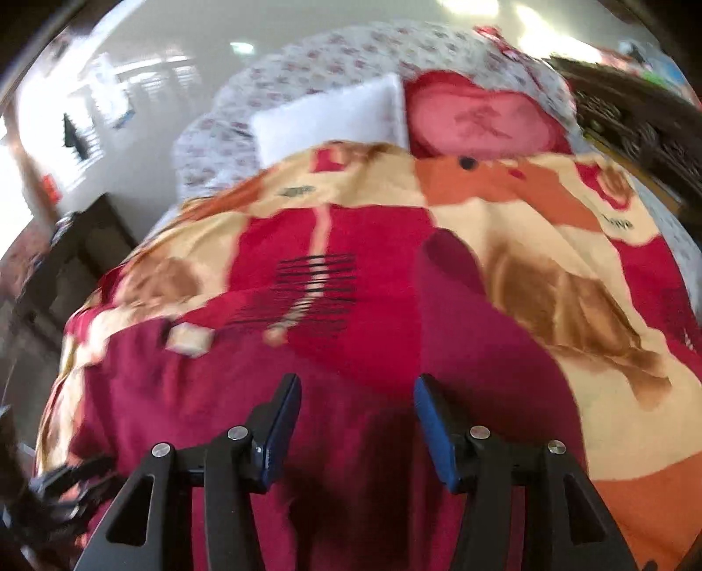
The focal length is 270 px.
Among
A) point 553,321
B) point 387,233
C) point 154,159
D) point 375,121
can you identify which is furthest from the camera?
point 154,159

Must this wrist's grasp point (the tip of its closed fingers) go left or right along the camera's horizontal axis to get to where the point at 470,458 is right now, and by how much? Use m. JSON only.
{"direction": "right", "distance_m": 0.033}

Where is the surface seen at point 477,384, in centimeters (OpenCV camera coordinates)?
(5.3, 3.1, 10.5)

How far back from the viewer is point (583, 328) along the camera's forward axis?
17.2 cm

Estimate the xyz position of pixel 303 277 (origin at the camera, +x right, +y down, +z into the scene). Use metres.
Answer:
(-0.053, -0.037, 0.288)

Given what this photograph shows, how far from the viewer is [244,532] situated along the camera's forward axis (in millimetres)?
40

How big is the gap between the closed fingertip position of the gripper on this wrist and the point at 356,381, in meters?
0.022

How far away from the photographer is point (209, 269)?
327 millimetres

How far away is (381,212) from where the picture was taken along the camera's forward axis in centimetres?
29.1

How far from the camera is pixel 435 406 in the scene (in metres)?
0.089

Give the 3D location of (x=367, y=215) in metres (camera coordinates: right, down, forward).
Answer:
(0.017, -0.108, 0.292)

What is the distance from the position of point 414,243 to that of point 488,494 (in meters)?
0.233

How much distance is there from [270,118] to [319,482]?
77.9cm

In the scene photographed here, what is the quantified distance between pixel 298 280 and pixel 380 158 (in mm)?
229

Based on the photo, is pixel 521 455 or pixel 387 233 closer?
pixel 521 455

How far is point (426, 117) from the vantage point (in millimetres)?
505

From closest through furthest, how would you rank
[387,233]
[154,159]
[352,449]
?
[352,449] < [387,233] < [154,159]

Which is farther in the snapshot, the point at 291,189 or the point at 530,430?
the point at 291,189

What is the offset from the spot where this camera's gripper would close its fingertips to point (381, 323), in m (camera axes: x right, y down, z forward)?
(0.020, -0.028, 0.071)

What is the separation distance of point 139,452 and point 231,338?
0.157 metres

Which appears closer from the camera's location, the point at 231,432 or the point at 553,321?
the point at 231,432

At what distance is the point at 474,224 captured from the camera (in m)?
0.241

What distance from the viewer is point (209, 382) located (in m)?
0.162

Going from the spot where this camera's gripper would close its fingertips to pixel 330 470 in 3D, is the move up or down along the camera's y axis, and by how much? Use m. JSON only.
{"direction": "down", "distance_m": 0.039}

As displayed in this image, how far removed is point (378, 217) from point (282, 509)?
278mm

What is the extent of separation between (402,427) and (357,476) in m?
0.033

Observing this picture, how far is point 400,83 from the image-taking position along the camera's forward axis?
47.9 cm
